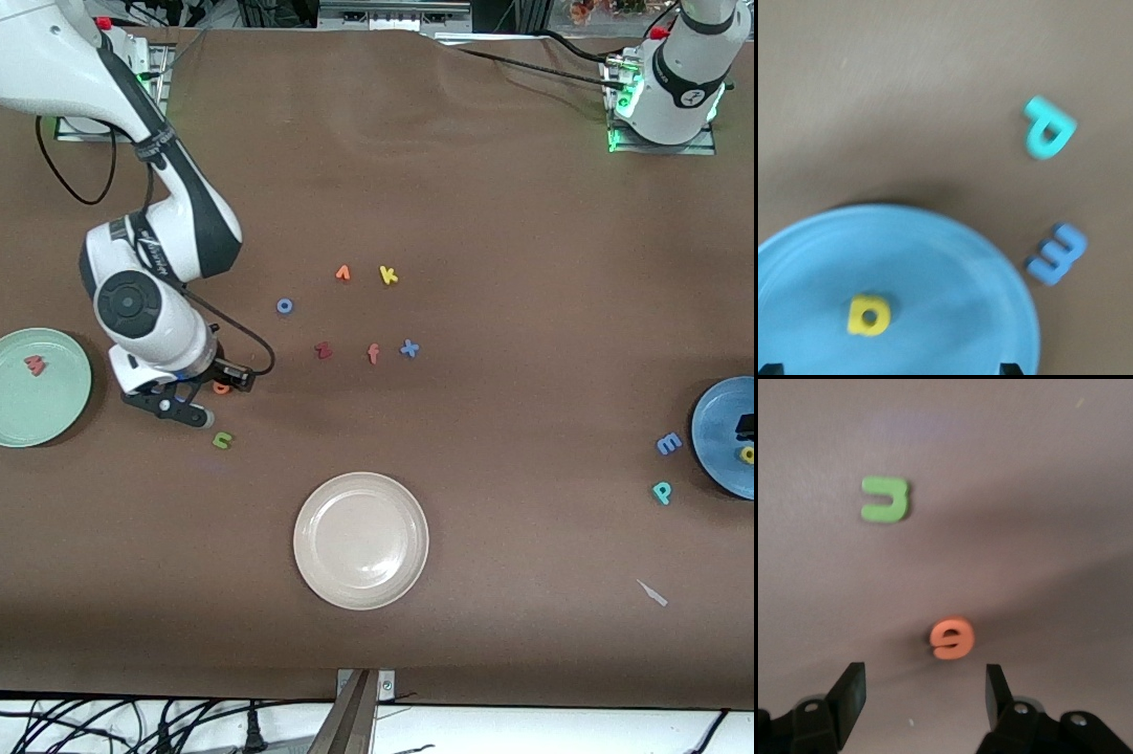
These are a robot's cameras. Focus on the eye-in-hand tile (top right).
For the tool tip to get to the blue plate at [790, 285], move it 66 millimeters to the left, 25 millimeters up and 61 millimeters forward.
